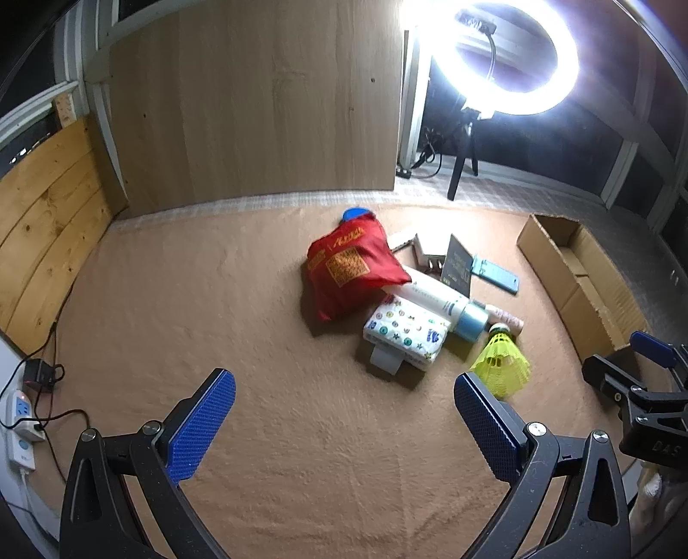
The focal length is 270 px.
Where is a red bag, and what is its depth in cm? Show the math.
Pixel: (352, 261)
Endpoints: (313, 283), (388, 246)
Size in pixels = √((388 − 313)² + (283 − 246)²) = 84 px
True size ≈ 9.0 cm
Distance from the camera = focal length × true size ÷ size in pixels = 270 × 9.0 ÷ 84 = 28.9 cm
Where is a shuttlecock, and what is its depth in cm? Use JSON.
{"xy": [500, 365], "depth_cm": 20.8}
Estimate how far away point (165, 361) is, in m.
0.238
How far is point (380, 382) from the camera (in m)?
0.239
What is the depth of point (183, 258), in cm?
33.8
